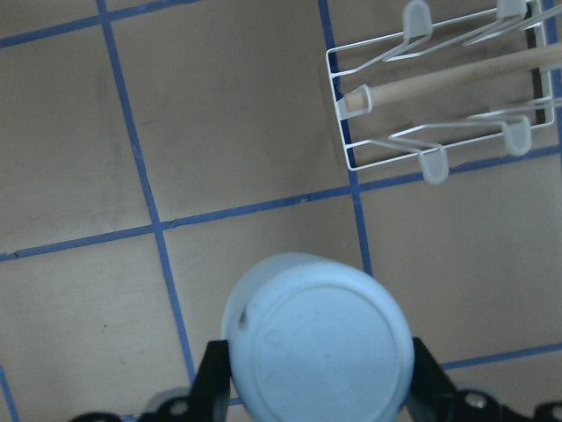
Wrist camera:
Question: Camera-to-surface at 102,398 range in millimeters? Answer in a sentence.
Answer: The image puts the surface at 102,398 at a depth of 531 millimetres.

Question: How far off is the surface at 354,283 from the surface at 150,307 in millimeters? Answer in a sentence.
Answer: Measured point to point, the surface at 150,307 and the surface at 354,283 are 425 millimetres apart.

Question: How far from the surface at 134,181 is the surface at 173,118 in millimeters? Answer in a sentence.
Answer: The real-world distance between the surface at 173,118 and the surface at 134,181 is approximately 88 millimetres.

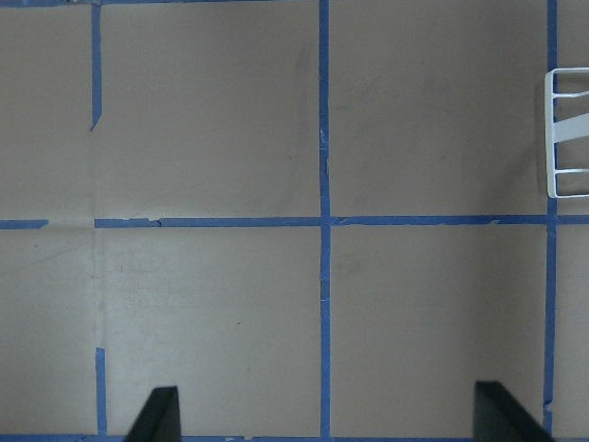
Question: Camera-to-surface at 248,424 range in millimeters? Answer in a sentence.
Answer: The image puts the surface at 248,424 at a depth of 529 millimetres.

Question: How far off is the surface at 19,134 from the surface at 488,198 in millimeters? Answer in a sentence.
Answer: Measured point to point, the surface at 488,198 and the surface at 19,134 are 511 millimetres apart.

Question: How far from the surface at 246,337 is the surface at 489,37 in millimeters? Answer in a sentence.
Answer: The real-world distance between the surface at 489,37 and the surface at 246,337 is approximately 410 millimetres.

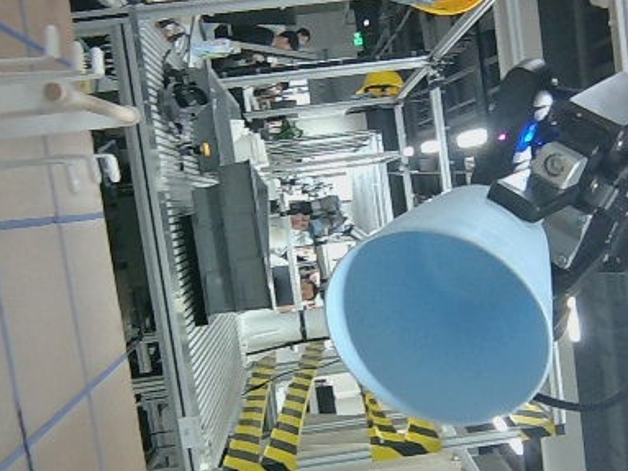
Question: Camera-to-surface at 105,343 range in millimeters? Answer in a sentence.
Answer: The image puts the surface at 105,343 at a depth of 1212 millimetres.

Question: How far off is the surface at 210,397 from the surface at 105,343 in millimeters? Answer in a sentence.
Answer: Measured point to point, the surface at 105,343 and the surface at 210,397 are 980 millimetres apart.

Question: How far from the surface at 581,174 is the surface at 622,179 in millimeters? Answer in a sentence.
Answer: The real-world distance between the surface at 622,179 and the surface at 581,174 is approximately 43 millimetres.

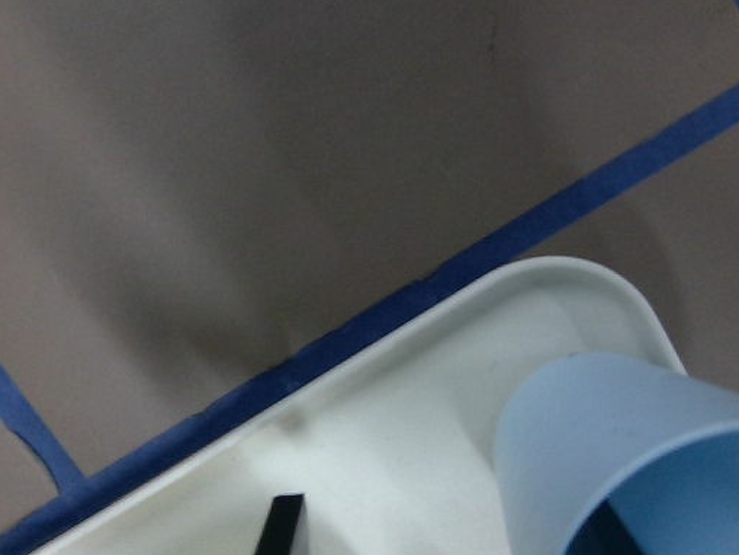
Question: Camera-to-surface at 217,308 range in millimeters? Answer in a sentence.
Answer: The image puts the surface at 217,308 at a depth of 196 millimetres.

Question: How far off is the surface at 562,137 from the surface at 410,169 in millimeters? Answer in a sentence.
Answer: Measured point to point, the surface at 410,169 and the surface at 562,137 are 45 millimetres apart.

Question: How far from the surface at 217,308 is the surface at 325,220 in millimeters? Answer in a sentence.
Answer: The real-world distance between the surface at 325,220 and the surface at 217,308 is approximately 41 millimetres.

